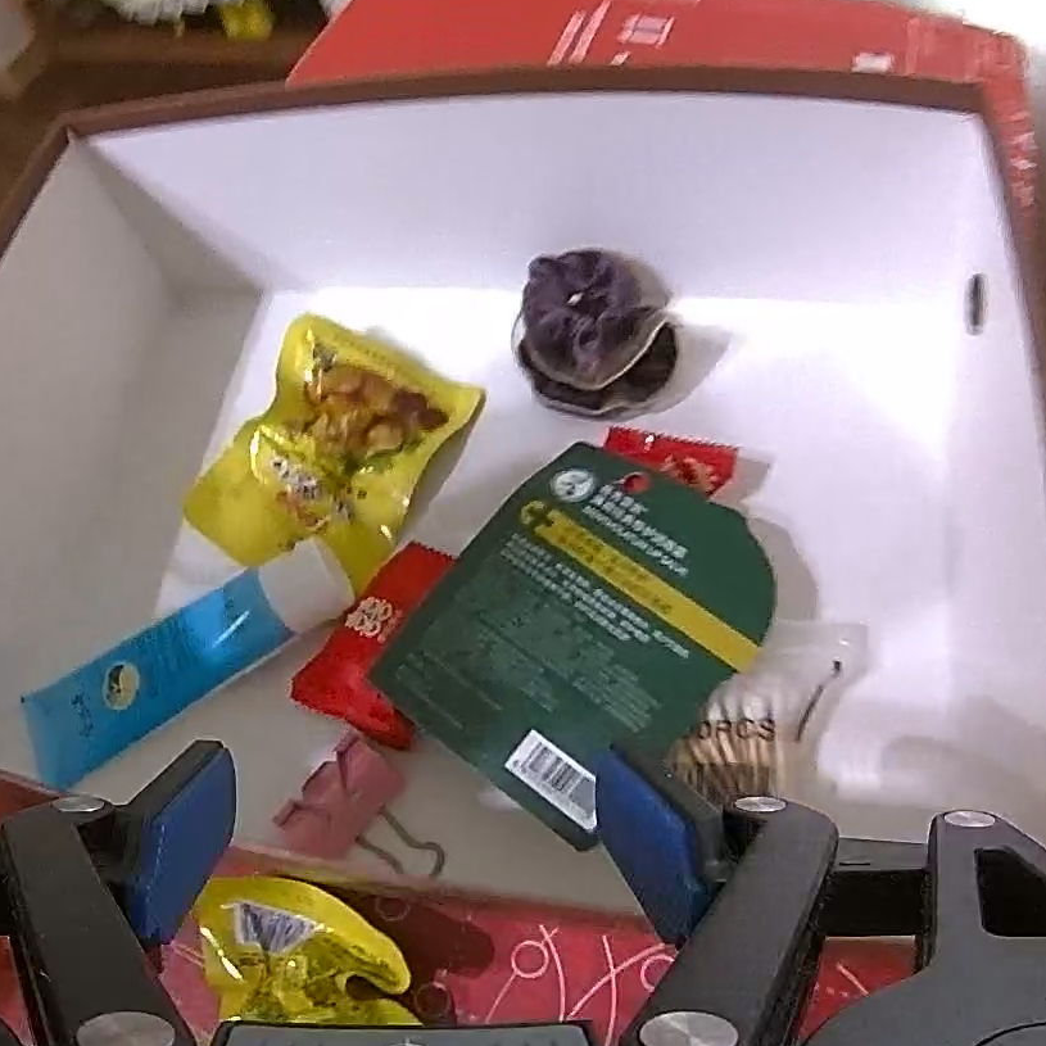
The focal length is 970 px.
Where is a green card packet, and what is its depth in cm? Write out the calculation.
Location: (597, 612)
Opposite edges: (474, 763), (700, 494)
Span in the image = sqrt((700 - 474)**2 + (763 - 494)**2) = 351 px
Real span ~ 10.6 cm
Depth = focal length * real span / span in the image = 970 * 10.6 / 351 = 29.3 cm
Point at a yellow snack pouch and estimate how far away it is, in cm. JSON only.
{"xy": [333, 461], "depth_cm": 34.3}
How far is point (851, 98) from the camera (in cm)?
25.0
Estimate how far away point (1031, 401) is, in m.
0.20
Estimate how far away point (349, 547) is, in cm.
33.6
